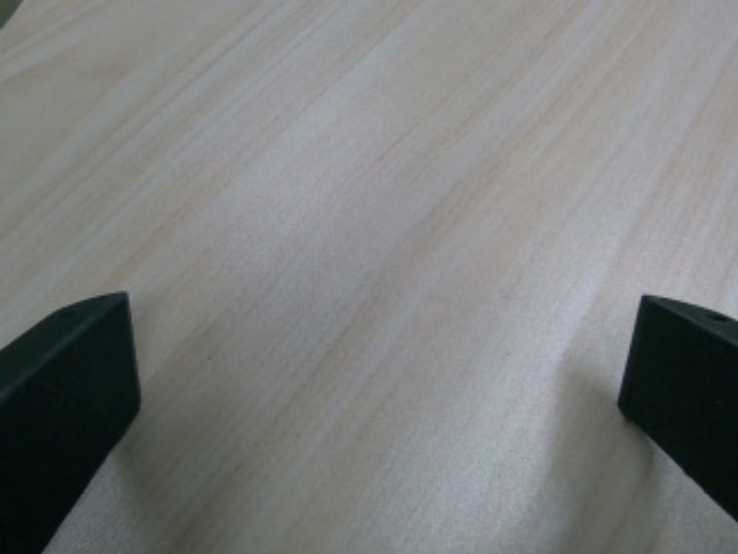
Query: What's the range from the camera to the point at (669, 393)? [cm] Roughly is fine. Number only.
Result: 8
Query: Which one's nearer, the point at (33, 63) or the point at (492, 522)?
Result: point at (492, 522)
Query: the depth at the point at (510, 437)? [cm] Roughly is fine. Number only.
Result: 10
Query: Camera distance of the point at (190, 511)? [cm] Roughly is fine. Number only.
Result: 9
